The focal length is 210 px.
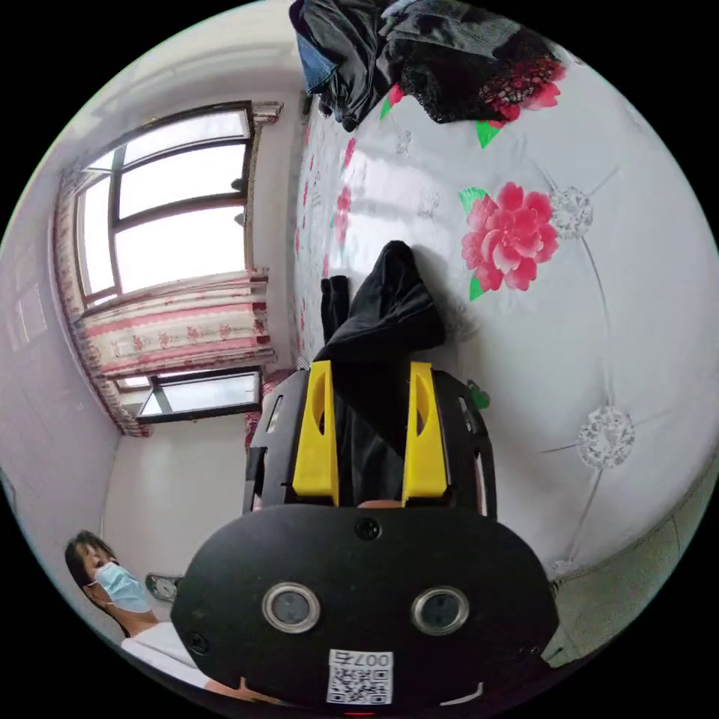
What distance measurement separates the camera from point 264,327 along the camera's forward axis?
167.9 centimetres

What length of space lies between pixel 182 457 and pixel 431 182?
2.378 metres

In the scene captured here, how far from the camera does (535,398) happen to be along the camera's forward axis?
98 mm

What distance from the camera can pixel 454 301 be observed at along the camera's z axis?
0.152m

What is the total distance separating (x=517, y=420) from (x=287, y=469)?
13.1 centimetres

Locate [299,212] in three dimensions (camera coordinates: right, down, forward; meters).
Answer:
(-0.382, -0.952, 1.055)

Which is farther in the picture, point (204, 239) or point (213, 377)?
point (213, 377)

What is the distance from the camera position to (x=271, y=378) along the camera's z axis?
1.987m

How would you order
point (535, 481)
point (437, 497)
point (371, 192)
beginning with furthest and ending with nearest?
point (371, 192) → point (535, 481) → point (437, 497)

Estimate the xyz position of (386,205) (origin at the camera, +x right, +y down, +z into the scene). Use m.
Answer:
(0.032, -0.206, 0.220)

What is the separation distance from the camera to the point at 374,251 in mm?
268

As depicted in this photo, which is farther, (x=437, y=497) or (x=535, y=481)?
(x=535, y=481)

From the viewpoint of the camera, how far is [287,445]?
0.073 metres

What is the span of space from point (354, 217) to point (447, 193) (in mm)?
238

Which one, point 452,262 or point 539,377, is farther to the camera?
point 452,262

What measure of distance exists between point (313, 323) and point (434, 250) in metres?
0.720

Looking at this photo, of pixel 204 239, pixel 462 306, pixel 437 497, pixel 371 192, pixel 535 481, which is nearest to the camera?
pixel 437 497

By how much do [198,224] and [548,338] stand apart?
86.77 inches

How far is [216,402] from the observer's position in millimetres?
1690

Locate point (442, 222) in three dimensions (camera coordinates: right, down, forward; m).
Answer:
(0.068, -0.124, 0.147)

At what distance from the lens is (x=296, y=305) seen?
141.7cm

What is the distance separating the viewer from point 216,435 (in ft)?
5.548

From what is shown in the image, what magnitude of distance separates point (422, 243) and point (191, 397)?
234.5 centimetres
